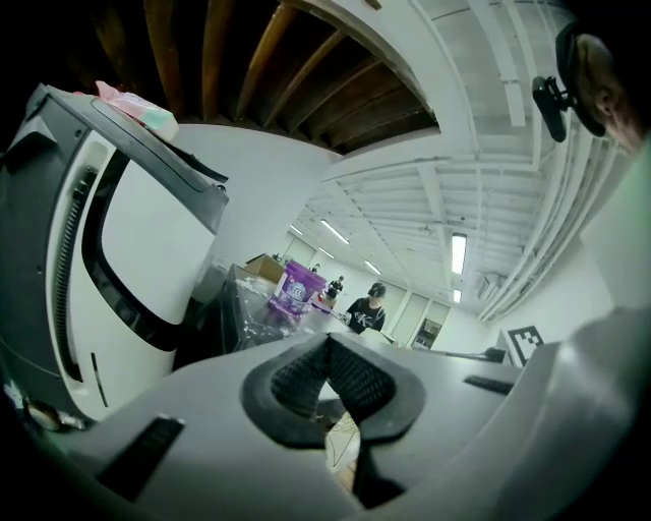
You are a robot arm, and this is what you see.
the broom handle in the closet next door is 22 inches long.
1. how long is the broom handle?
the broom handle is 22 inches long.
2. Which sits in front relative to the camera, the surface at (382, 259) or the surface at (299, 187)?
The surface at (299, 187) is in front.
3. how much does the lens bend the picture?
a lot, it's a strong fisheye
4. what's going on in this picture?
a fisheye view from a gripper in a white-walled room, with a big grey and white machine on the left, a purple container on a cluttered surface and a person in dark clothes further back.
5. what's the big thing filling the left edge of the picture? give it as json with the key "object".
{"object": "large grey and white machine"}
6. Judging from the image, how far is the tub @ (298, 287) from the surface at (294, 205) (feet)?
Close to 4.7 feet.
7. What depth would a depth sensor at the camera report for the tub @ (298, 287) (feet)?
Its depth is about 1.6 feet.
